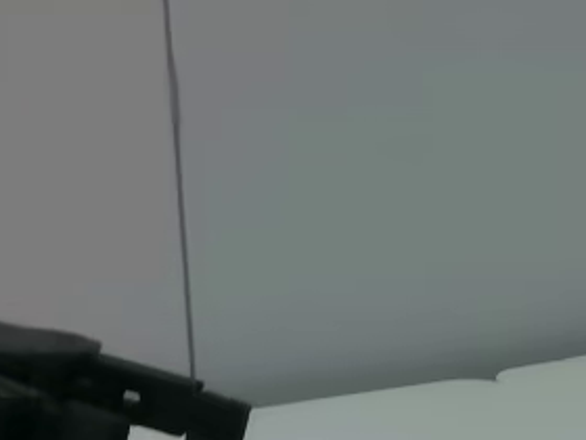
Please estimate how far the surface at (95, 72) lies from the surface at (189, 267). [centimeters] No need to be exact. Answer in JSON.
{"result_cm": 14}

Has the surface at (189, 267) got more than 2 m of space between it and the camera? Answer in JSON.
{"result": false}

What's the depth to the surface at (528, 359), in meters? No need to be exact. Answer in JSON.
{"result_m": 1.00}

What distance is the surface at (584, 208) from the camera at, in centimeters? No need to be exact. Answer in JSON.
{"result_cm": 101}

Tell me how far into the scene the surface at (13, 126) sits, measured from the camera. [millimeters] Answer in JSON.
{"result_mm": 854}

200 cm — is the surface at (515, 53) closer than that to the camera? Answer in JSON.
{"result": true}

